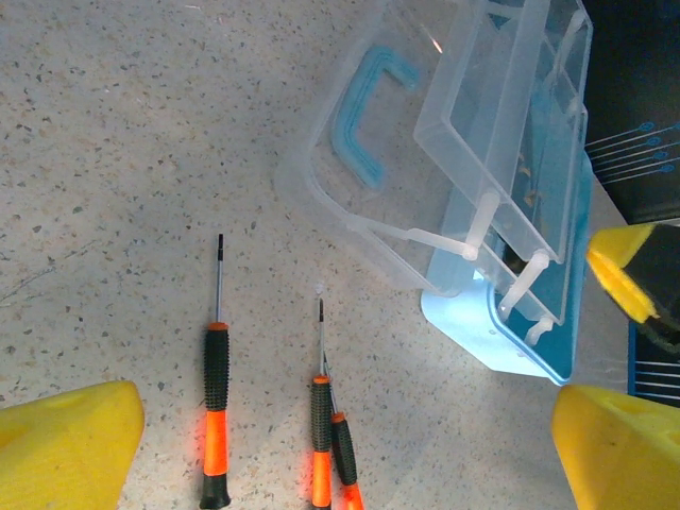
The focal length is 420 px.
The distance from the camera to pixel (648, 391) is 27.8 inches.
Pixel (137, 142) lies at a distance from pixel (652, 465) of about 9.4 inches.
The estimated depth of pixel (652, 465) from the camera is 2.5 inches.
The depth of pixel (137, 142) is 8.6 inches.
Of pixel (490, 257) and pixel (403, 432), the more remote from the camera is pixel (403, 432).
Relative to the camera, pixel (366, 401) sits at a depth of 11.9 inches.
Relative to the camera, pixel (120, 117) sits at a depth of 8.5 inches.
